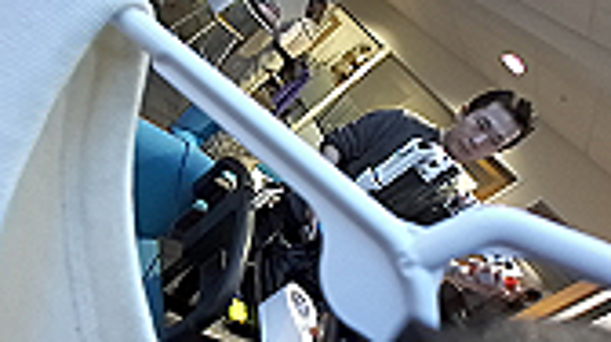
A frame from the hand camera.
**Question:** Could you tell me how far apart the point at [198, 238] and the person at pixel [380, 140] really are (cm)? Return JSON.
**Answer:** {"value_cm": 63.2}

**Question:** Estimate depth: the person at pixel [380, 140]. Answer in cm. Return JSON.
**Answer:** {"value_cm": 106.0}

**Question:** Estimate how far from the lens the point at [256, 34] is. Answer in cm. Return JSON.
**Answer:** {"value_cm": 297.2}

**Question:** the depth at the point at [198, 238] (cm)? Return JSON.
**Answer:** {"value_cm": 82.2}

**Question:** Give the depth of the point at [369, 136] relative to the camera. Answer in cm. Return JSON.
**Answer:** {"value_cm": 106.2}

